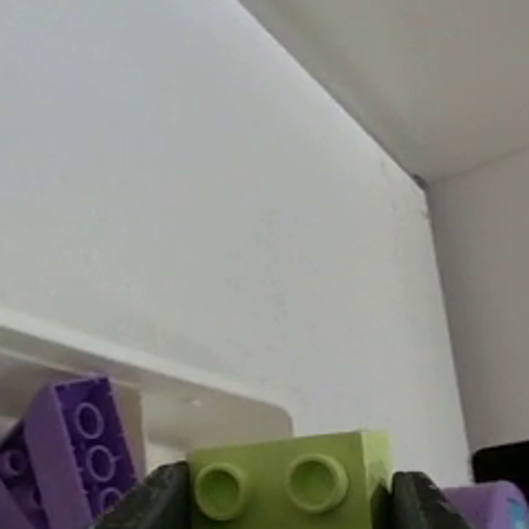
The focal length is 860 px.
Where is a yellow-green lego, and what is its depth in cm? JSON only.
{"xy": [287, 512], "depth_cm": 14.1}
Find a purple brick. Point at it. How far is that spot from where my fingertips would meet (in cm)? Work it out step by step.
Where the fingertips would meet: at (305, 488), depth ≈ 14.9 cm
Purple brick: at (82, 459), depth ≈ 30.5 cm
Ahead = object depth − fingertip depth = 30.5 − 14.9 = 15.6 cm
Right of the fingertips ≈ -8.5 cm
Down from the fingertips ≈ 0.7 cm
Total distance = √(ahead² + right² + down²) = √(15.6² + (-8.5)² + 0.7²) = 17.8 cm
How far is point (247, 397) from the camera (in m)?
0.39
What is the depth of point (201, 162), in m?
0.52
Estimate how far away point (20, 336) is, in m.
0.28
